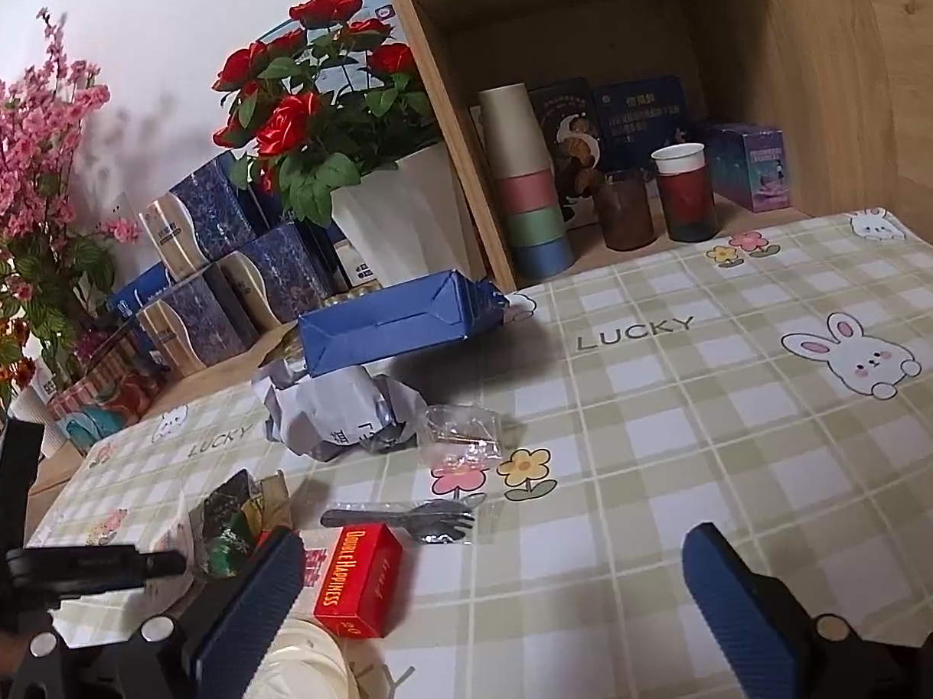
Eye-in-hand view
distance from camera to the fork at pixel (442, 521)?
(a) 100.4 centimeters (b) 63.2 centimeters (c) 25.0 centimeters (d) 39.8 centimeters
c
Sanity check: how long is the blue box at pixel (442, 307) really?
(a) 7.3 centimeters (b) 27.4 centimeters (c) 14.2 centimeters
c
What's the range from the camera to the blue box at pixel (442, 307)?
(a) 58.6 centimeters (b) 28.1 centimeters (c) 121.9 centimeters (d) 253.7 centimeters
b
